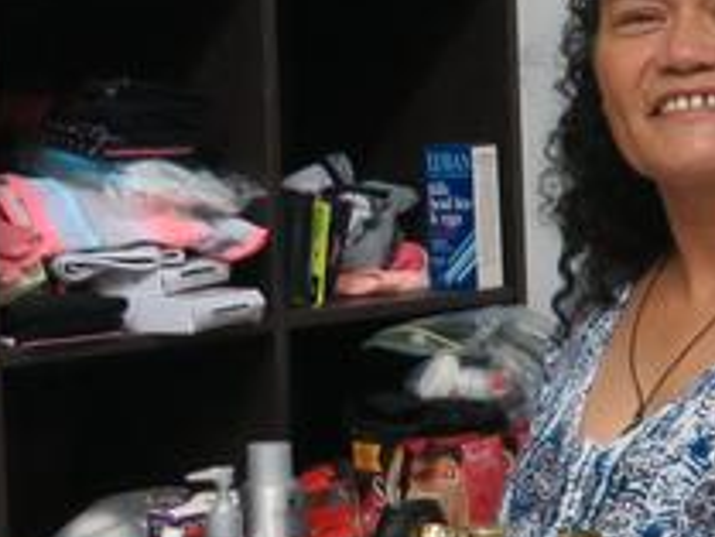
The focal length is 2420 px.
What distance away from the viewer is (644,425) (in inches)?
76.3

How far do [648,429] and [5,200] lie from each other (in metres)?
0.65

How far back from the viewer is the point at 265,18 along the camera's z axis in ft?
7.61

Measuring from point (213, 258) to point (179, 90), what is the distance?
0.18 m

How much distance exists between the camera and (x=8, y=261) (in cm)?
219

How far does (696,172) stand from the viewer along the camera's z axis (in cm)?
193

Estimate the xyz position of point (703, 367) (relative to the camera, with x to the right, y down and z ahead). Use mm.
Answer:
(272, 79, 1948)

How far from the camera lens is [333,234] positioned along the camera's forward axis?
7.99ft

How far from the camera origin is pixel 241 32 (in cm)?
235

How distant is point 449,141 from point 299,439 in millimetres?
362

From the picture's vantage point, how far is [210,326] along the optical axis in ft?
7.34

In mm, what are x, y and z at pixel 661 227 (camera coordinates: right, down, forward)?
(266, -36, 2156)

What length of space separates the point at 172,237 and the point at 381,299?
0.29 metres

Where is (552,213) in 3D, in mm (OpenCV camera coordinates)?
(182, -51, 2302)

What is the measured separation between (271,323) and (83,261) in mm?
210

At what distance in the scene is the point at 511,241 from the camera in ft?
8.49

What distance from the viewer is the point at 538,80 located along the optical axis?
2.66 m

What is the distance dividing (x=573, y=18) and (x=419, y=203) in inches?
18.2
